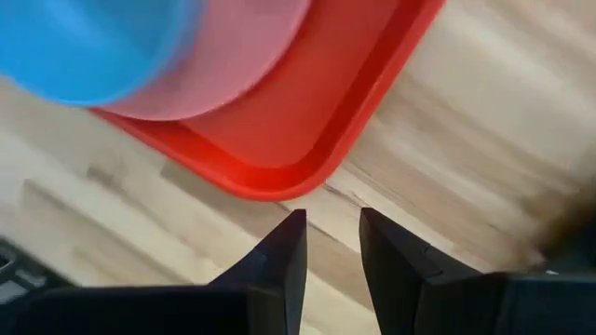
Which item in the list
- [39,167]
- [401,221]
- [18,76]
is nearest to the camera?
[18,76]

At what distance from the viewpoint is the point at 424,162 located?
0.241m

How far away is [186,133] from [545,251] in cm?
31.8

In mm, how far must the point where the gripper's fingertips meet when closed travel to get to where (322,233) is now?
170

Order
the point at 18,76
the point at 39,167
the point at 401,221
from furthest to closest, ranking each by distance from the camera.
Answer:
the point at 39,167, the point at 401,221, the point at 18,76

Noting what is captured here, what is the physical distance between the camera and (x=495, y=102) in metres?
0.220

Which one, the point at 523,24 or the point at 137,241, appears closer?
the point at 523,24

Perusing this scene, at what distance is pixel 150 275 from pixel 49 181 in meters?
0.141

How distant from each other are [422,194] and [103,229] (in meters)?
0.319

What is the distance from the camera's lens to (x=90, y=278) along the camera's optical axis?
0.343 metres

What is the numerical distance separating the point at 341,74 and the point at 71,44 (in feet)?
0.646

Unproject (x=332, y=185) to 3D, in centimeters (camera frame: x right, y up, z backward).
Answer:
(2.5, -1.4, -25.9)

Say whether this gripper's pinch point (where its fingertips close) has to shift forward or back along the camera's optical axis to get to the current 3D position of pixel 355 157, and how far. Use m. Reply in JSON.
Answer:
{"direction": "forward", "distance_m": 0.139}

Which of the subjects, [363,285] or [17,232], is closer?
[363,285]

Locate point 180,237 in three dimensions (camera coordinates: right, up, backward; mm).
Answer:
(-125, -69, -303)

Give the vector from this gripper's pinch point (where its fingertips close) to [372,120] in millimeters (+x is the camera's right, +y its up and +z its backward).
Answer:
(42, 57, -127)

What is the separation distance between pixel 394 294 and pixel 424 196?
0.636 ft

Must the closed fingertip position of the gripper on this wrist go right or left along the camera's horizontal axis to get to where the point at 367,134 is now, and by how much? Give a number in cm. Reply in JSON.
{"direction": "right", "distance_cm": 4.0}

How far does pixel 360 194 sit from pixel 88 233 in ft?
0.954

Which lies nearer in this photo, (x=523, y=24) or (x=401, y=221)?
(x=523, y=24)

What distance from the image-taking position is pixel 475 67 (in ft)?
0.702

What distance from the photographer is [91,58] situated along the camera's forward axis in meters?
0.217

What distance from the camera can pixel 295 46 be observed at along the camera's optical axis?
22.6 centimetres

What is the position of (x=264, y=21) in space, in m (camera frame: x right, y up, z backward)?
(-0.029, 0.106, -0.216)

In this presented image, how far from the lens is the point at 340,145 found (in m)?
0.236

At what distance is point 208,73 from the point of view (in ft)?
0.784

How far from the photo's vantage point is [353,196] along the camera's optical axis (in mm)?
259
